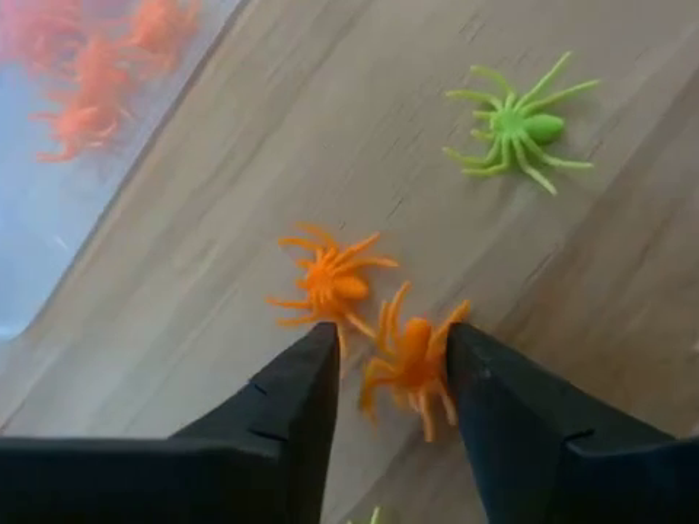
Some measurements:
(1) Give me the depth of the orange spider located at x=408, y=363. [centimetres] Answer in JSON.
Solution: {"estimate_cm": 11.3}
(2) Give me the depth of the spot at pixel x=347, y=357. [centimetres] Answer in JSON.
Solution: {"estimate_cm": 11.9}
(3) Give me the depth of the lime-green spider located at x=520, y=130. [centimetres] Answer in JSON.
Solution: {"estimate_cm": 10.6}
(4) Give me the depth of the spot at pixel x=174, y=313. [centimetres] Answer in JSON.
Solution: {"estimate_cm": 13.7}
(5) Give me the depth of the spot at pixel x=242, y=249. [centimetres] Answer in JSON.
Solution: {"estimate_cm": 13.1}
